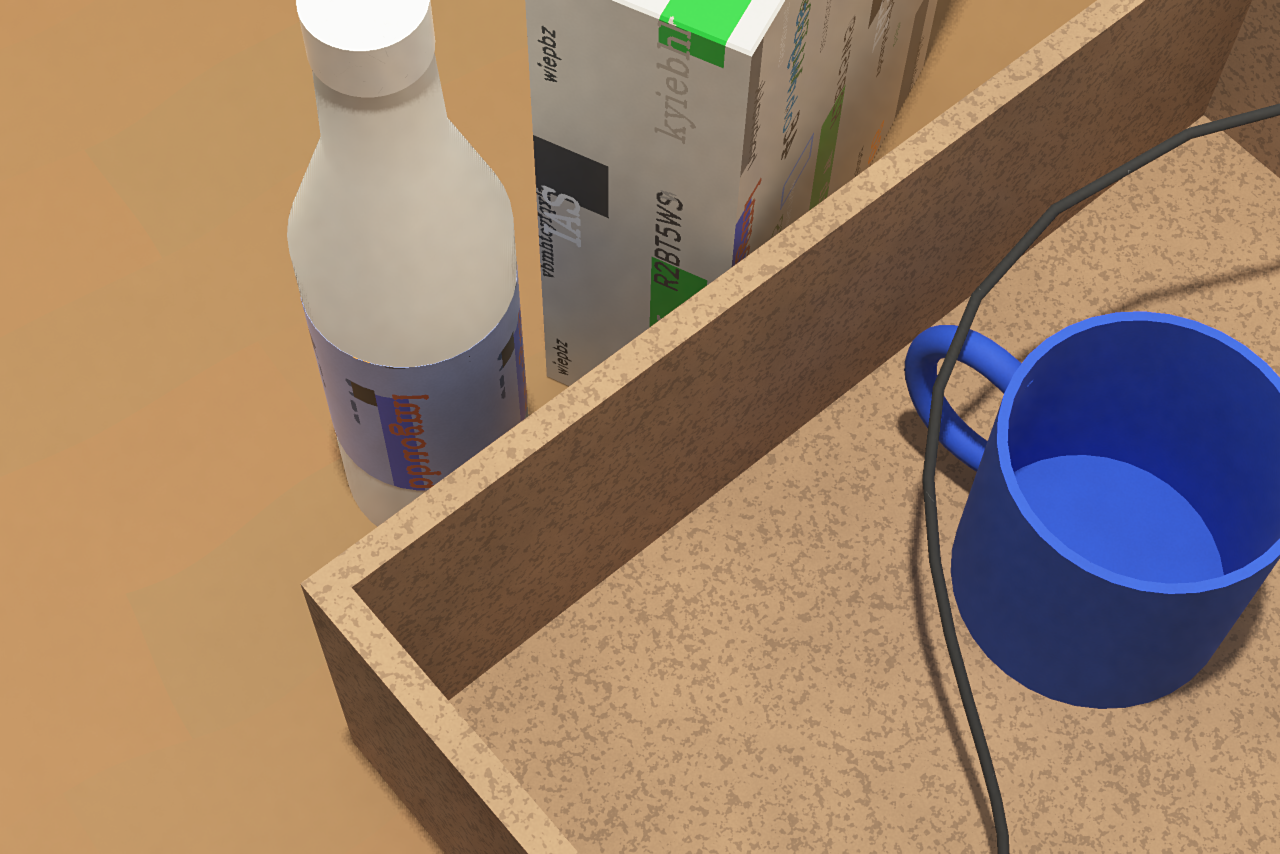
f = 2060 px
Which is nearer to the camera, would you say: the bottle at column 402, row 259 or the mug at column 1120, row 488?
the bottle
How much distance separates the camera from the surface at column 1214, row 323?
0.694 m
Looking at this photo, what's the depth of the surface at column 1147, row 833?
0.611 m
Depth estimate for the surface at column 795, row 423, please.
0.667 m
For my depth test, please say which of the surface at column 438, row 651 and the surface at column 102, row 199 is the farther object.
the surface at column 102, row 199
How far back from the lens is the surface at column 19, row 562?
0.651 m
Can you tell how far the surface at column 123, row 546 is from the camera?
0.654 m
How distant is the mug at column 1120, row 488 from the bottle at column 402, row 259?
0.263 m
